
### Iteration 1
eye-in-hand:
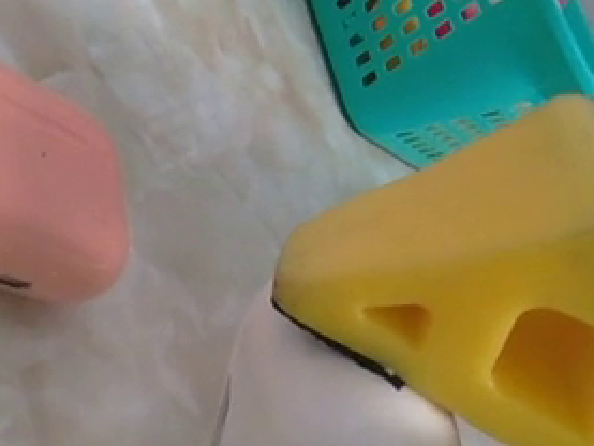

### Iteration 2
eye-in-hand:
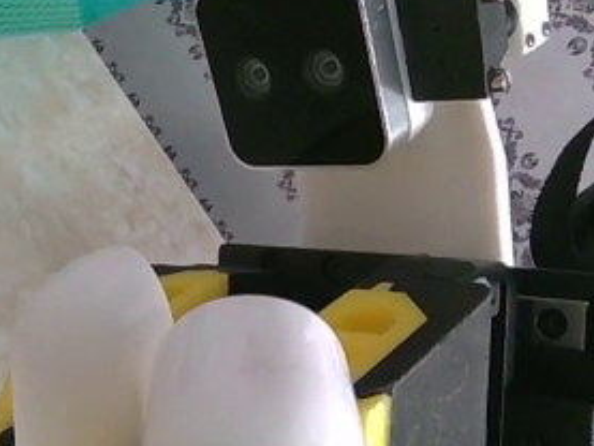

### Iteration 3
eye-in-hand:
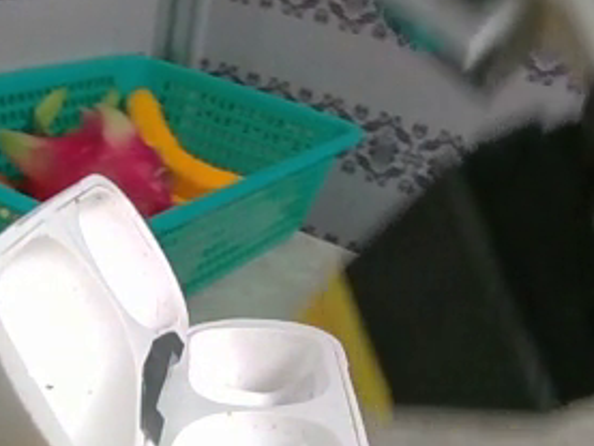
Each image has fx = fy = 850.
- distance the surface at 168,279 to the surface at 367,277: 9.6 cm
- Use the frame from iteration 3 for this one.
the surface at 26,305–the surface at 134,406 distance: 1.3 cm
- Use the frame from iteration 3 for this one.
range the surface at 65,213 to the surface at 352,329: 11.7 cm
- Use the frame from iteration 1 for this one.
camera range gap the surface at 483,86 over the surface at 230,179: 8.7 cm
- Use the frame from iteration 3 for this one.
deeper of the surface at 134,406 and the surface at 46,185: The surface at 46,185
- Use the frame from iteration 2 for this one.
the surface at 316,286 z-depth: 18.3 cm
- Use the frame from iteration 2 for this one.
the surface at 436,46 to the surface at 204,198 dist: 62.9 cm
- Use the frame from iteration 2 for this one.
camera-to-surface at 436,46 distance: 16.9 cm
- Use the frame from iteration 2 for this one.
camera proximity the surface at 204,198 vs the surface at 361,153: The surface at 361,153
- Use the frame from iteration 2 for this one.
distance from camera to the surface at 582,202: 23.3 cm
